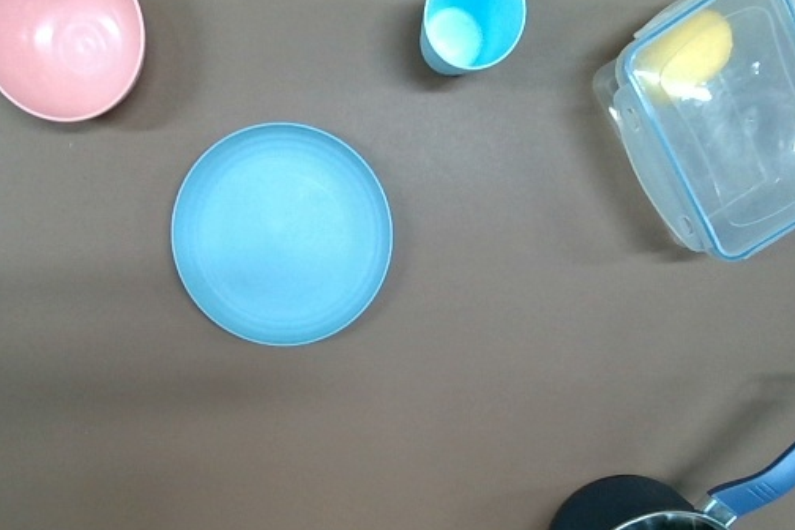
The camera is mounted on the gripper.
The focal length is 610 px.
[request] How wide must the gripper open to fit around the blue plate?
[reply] Roughly 0.202 m
